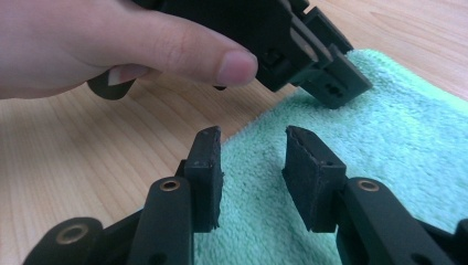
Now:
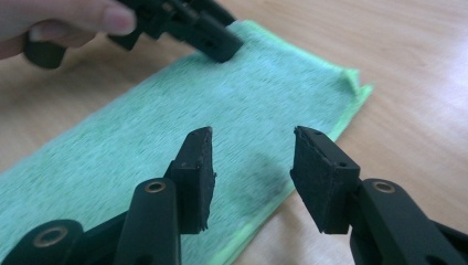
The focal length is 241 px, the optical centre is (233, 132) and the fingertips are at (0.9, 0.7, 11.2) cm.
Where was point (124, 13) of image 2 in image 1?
[245, 61]
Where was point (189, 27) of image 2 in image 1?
[316, 72]
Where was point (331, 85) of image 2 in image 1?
out of view
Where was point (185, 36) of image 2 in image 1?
[304, 82]
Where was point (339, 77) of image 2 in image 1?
out of view
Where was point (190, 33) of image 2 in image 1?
[313, 79]
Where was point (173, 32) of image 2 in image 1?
[296, 80]
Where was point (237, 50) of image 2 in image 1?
[360, 93]
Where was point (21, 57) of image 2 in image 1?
[83, 87]
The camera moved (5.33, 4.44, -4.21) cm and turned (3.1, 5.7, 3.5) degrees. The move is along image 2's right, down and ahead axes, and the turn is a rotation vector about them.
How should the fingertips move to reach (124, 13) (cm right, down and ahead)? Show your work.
Same point in image 1: (245, 61)
Lens distortion: small
With the camera's turn undone = (245, 61) rotated by (-3.1, -5.7, -3.5) degrees = (217, 75)
Disparity in x = 217 - 124 = 93 px
Pixels from centre = 217 - 233 = -16 px
Depth = (focal length * move right - pixels from centre * move ahead) / disparity = (241 * 5.33 - (-16) * (-4.21)) / 93 = (1284.53 - 67.36) / 93 = 1217.17 / 93 = 13.1 cm
Right of the camera = (x - centre x) * depth / focal length = (124 - 233) * 13.1 / 241 = -5.9 cm
Down from the camera = (y - centre y) * depth / focal length = (13 - 132) * 13.1 / 241 = -6.5 cm
From the fingertips = (right, down, depth) - fingertips = (-5.9, -6.5, 13.1) - (0.9, 0.7, 11.2) = (-6.8, -7.2, 1.9) cm
Between the fingers? no
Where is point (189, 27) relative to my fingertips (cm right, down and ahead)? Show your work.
Same point in image 1: (316, 72)
Lens distortion: small
With the camera's turn undone = (316, 72) rotated by (-3.1, -5.7, -3.5) degrees = (286, 83)
Disparity in x = 286 - 189 = 97 px
Pixels from centre = 286 - 233 = 53 px
Depth = (focal length * move right - pixels from centre * move ahead) / disparity = (241 * 5.33 - 53 * (-4.21)) / 97 = (1284.53 - (-223.13)) / 97 = 1507.66 / 97 = 15.5 cm
Right of the camera = (x - centre x) * depth / focal length = (189 - 233) * 15.5 / 241 = -2.8 cm
Down from the camera = (y - centre y) * depth / focal length = (27 - 132) * 15.5 / 241 = -6.8 cm
From the fingertips = (right, down, depth) - fingertips = (-2.8, -6.8, 15.5) - (0.9, 0.7, 11.2) = (-3.7, -7.5, 4.3) cm
Between the fingers? no
